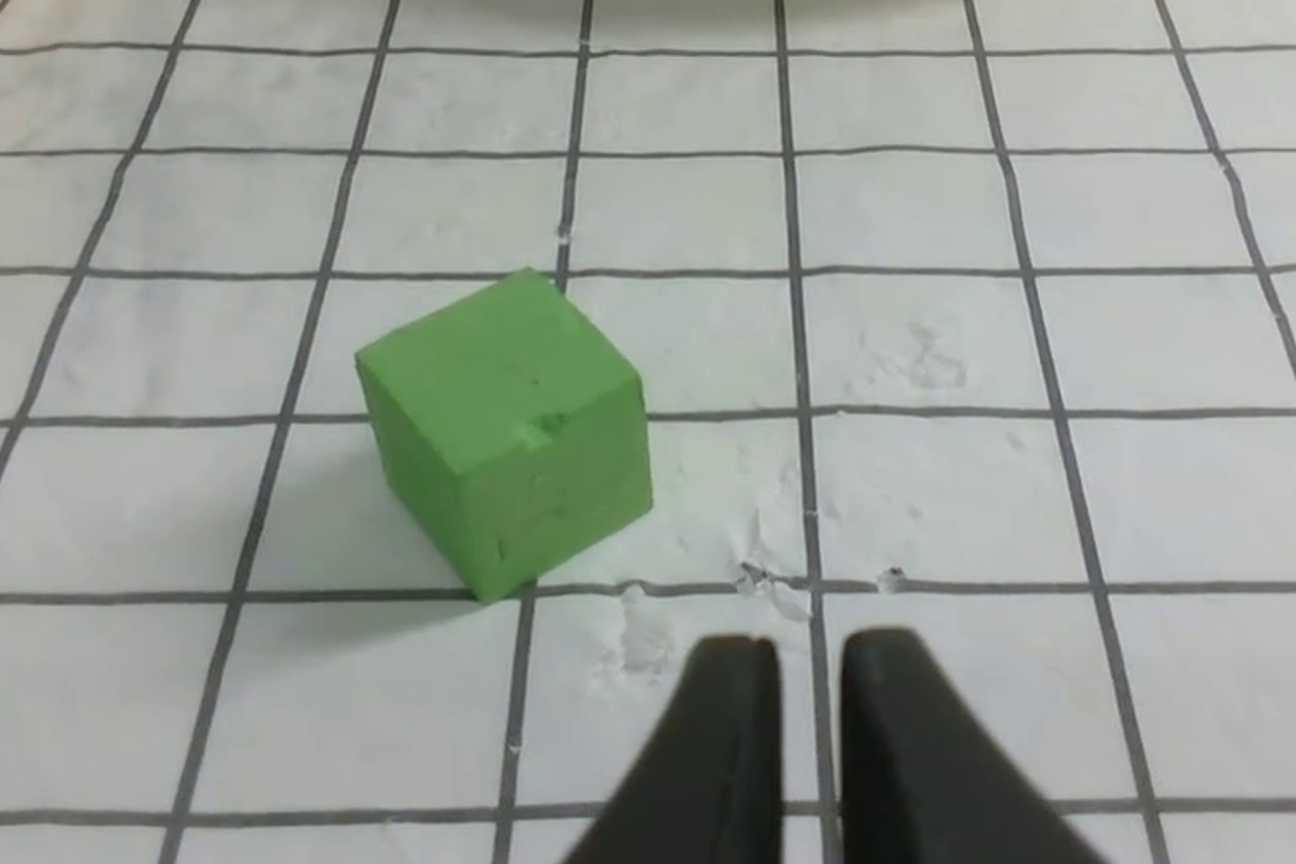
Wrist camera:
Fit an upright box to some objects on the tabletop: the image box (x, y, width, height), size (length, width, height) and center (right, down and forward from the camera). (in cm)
1. green cube: [356, 271, 295, 330]; [3.6, 3.3, 3.6]; [-2.3, 0.3, 26.1] cm

